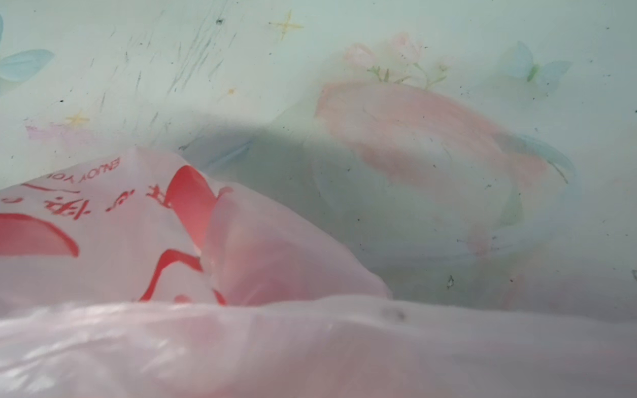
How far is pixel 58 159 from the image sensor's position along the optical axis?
0.26 meters

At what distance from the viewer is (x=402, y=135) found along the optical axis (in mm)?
278

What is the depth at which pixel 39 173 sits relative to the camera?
10.21 inches

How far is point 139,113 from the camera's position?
282mm

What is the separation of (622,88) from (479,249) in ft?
0.53

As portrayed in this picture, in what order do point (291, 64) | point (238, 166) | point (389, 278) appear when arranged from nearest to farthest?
point (389, 278) → point (238, 166) → point (291, 64)

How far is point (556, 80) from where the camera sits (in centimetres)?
30.0

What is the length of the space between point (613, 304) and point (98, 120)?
0.40 m

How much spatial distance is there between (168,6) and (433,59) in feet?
0.81

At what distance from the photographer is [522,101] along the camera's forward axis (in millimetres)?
292

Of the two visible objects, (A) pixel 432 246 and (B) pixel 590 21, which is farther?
(B) pixel 590 21

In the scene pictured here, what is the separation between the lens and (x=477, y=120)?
285 mm

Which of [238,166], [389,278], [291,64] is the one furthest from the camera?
[291,64]

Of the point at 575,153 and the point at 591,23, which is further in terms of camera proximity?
the point at 591,23

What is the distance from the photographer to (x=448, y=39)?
0.31m

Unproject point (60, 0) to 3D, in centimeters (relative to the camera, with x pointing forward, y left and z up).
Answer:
(33.1, 26.5, 19.0)

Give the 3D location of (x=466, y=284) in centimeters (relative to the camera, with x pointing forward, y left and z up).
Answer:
(23.8, -9.3, -5.4)

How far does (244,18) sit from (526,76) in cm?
23.5

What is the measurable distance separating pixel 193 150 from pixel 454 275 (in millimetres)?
210

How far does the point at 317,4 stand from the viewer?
32.8cm

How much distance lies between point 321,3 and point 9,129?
0.986 feet

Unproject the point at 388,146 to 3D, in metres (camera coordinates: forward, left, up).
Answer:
(0.275, -0.050, 0.035)

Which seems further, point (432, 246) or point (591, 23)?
point (591, 23)
